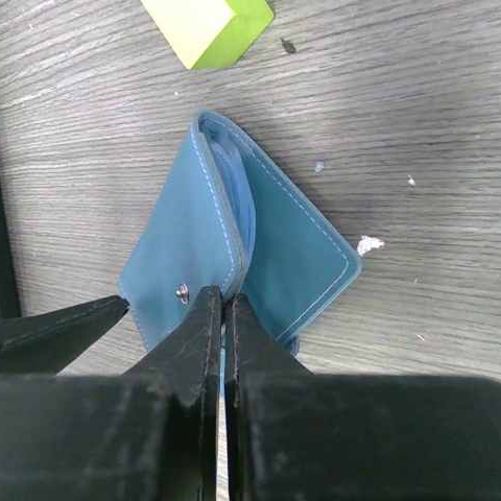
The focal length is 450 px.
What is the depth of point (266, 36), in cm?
15.4
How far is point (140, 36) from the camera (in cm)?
18.5
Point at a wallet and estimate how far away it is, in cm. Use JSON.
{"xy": [203, 240], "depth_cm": 15.3}
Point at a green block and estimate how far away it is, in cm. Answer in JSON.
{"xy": [211, 28], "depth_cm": 13.7}
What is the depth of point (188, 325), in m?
0.110
